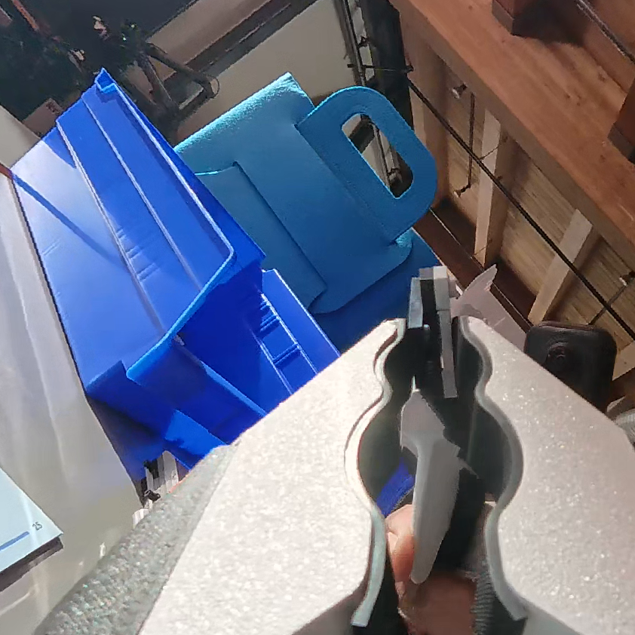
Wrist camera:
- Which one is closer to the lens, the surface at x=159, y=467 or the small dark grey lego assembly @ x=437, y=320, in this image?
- Going with the small dark grey lego assembly @ x=437, y=320.
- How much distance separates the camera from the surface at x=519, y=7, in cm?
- Its depth is about 409.7 cm.
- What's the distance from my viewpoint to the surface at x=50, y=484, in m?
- Somewhere near 0.241 m.
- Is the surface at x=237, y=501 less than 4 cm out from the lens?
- no
